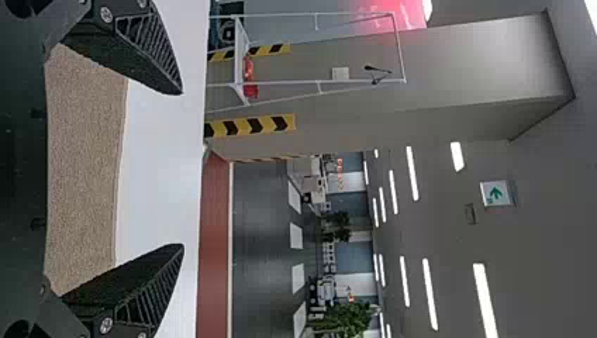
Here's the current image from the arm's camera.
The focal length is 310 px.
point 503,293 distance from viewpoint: 314 centimeters
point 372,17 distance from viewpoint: 222 centimeters
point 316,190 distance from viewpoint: 922 centimeters
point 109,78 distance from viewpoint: 36 centimeters
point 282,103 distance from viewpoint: 229 centimeters
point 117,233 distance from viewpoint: 36 centimeters
